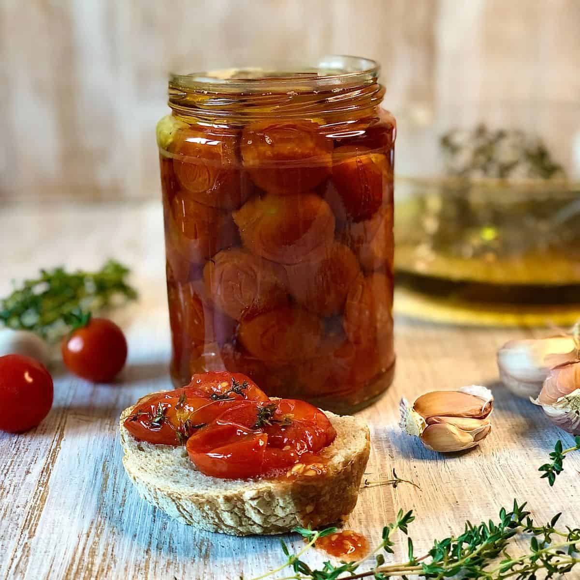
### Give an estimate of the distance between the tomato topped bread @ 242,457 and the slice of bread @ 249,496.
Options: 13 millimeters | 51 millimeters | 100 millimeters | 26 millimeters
13 millimeters

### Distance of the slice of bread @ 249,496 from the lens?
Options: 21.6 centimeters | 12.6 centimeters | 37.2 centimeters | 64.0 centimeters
37.2 centimeters

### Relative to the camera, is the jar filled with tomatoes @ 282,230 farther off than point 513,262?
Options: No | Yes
No

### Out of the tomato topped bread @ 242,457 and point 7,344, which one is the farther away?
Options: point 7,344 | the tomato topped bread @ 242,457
point 7,344

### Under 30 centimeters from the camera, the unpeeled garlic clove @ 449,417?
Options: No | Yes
No

